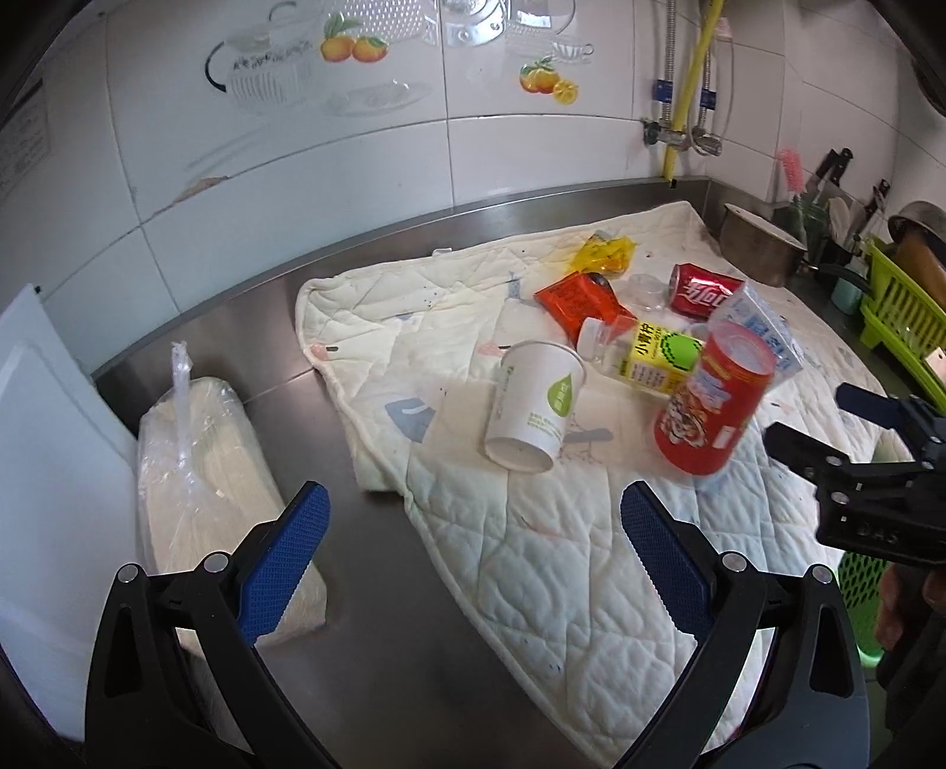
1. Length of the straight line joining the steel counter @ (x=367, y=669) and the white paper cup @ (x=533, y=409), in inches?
8.4 in
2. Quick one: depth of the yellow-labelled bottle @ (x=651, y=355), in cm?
30.2 cm
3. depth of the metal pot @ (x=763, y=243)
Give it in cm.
44.1 cm
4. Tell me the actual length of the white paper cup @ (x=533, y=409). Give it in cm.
10.1 cm
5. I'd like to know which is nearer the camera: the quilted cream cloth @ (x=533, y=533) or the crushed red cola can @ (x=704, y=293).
The quilted cream cloth
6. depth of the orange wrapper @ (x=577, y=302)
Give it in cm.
39.2 cm
